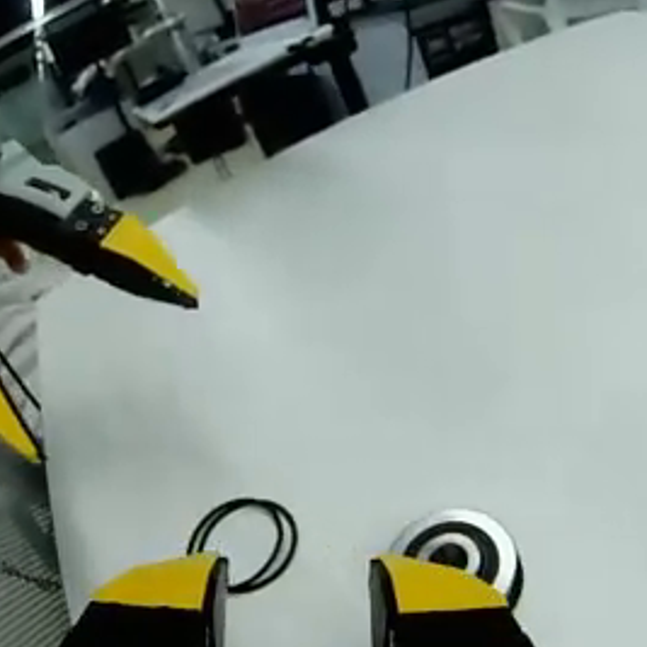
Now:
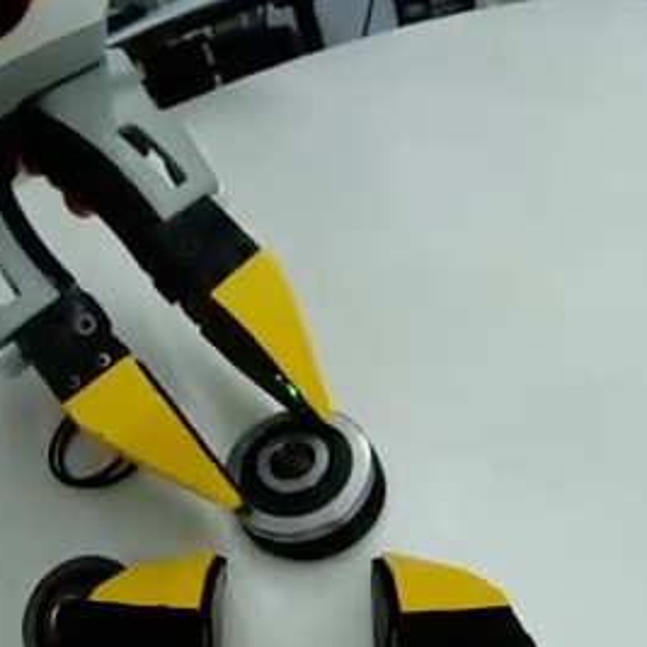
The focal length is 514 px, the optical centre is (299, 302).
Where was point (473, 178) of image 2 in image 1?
[544, 246]
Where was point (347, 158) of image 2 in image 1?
[419, 232]
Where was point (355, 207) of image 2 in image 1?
[438, 286]
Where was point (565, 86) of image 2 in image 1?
[610, 131]
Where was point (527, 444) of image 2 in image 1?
[626, 509]
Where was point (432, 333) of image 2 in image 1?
[533, 413]
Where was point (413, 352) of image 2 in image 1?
[519, 434]
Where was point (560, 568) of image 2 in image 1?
out of view
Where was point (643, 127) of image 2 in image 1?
out of view
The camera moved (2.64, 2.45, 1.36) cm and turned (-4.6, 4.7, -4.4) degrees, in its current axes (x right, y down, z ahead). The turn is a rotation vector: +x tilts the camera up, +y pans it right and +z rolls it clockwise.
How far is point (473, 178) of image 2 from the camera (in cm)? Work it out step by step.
In image 1: (544, 246)
Lens distortion: too large to triangulate
Depth ≈ 26.6 cm
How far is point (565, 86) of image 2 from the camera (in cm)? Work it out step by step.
In image 1: (610, 131)
Lens distortion: too large to triangulate
Depth ≈ 35.7 cm
